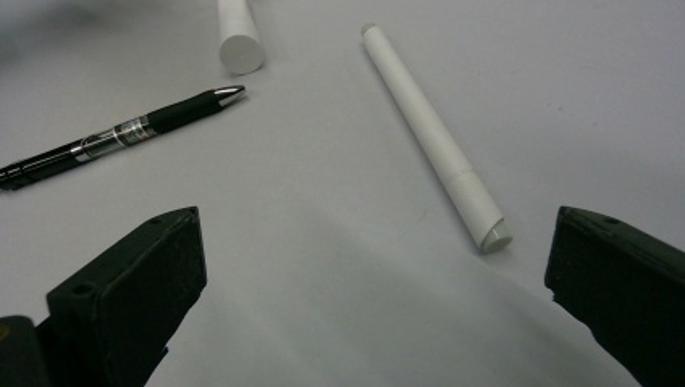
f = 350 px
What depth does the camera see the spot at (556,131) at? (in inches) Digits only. 5.9
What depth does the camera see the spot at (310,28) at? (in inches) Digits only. 9.0
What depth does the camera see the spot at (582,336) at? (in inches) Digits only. 4.2
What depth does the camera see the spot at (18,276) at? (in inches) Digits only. 6.1
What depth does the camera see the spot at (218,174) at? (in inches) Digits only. 6.6
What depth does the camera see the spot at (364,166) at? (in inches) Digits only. 6.2
